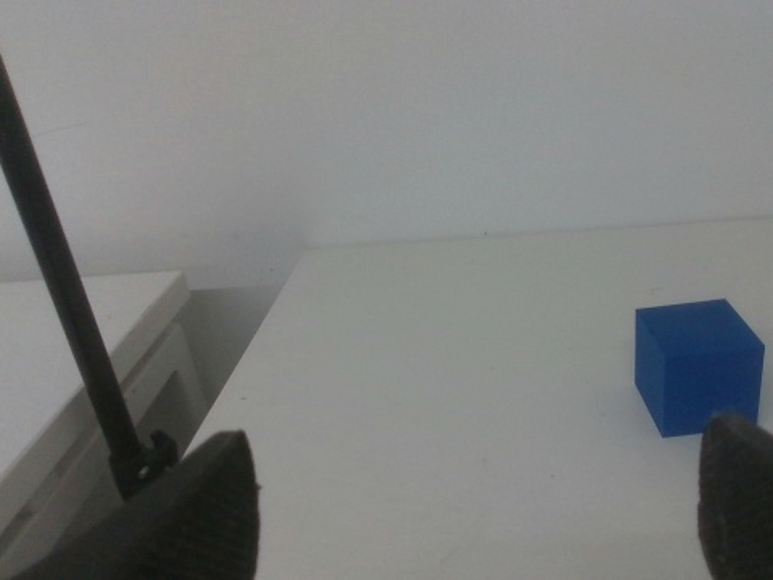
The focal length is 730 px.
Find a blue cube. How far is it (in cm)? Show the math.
Pixel: (698, 366)
Edge pixels: (635, 375), (762, 360)
Size in the image = √((762 − 635)² + (375 − 360)²) = 128 px
True size ≈ 6.9 cm
Depth = focal length × true size / size in the image = 730 × 6.9 / 128 = 39.4 cm
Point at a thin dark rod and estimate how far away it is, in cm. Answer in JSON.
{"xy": [50, 256], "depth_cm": 43.0}
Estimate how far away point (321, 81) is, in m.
0.593
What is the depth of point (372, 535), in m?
0.347
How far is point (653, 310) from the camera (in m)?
0.404
